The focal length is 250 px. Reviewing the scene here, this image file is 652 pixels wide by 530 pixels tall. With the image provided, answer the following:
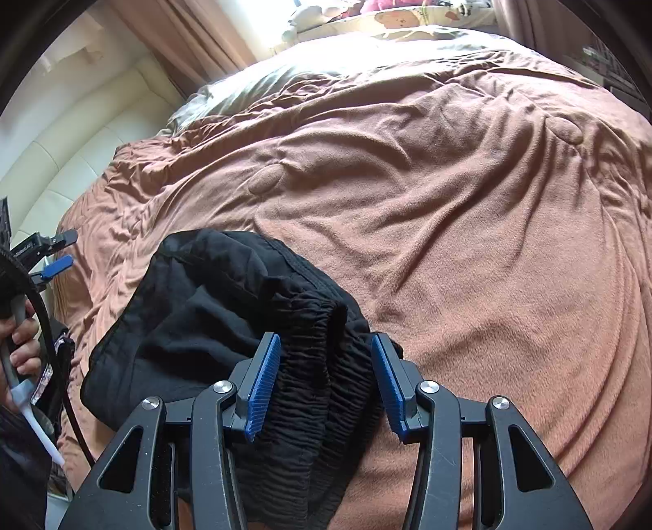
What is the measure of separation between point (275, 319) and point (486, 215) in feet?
0.533

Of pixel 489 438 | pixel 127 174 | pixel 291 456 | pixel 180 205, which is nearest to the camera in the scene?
pixel 489 438

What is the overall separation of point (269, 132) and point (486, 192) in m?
0.311

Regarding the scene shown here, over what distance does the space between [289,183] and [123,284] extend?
1.123 feet

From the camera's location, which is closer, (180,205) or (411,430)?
(411,430)

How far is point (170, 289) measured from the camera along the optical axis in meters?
0.204

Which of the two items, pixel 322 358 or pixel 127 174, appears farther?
pixel 127 174

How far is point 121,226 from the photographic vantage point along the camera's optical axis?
0.467 m

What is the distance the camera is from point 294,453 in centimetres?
10.1

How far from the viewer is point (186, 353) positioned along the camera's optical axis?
15.2 cm

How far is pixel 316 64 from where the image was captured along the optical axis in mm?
512

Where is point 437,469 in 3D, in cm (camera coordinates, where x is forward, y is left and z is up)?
(4.1, -2.7, -4.8)

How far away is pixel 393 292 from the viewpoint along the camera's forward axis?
158mm

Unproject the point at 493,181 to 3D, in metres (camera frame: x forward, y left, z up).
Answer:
(0.165, -0.135, 0.068)

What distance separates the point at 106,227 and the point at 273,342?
682mm

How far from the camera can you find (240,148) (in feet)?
1.208

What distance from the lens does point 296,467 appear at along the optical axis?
96 mm

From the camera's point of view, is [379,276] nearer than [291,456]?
No

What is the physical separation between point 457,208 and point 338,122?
0.192m

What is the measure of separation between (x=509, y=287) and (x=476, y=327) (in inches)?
1.40

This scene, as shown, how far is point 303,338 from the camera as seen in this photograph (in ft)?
0.444

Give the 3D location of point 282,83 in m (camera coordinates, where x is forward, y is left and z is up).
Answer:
(0.513, 0.104, 0.452)

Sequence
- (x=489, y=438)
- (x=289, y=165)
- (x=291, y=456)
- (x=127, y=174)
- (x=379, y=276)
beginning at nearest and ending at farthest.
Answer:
(x=489, y=438), (x=291, y=456), (x=379, y=276), (x=289, y=165), (x=127, y=174)
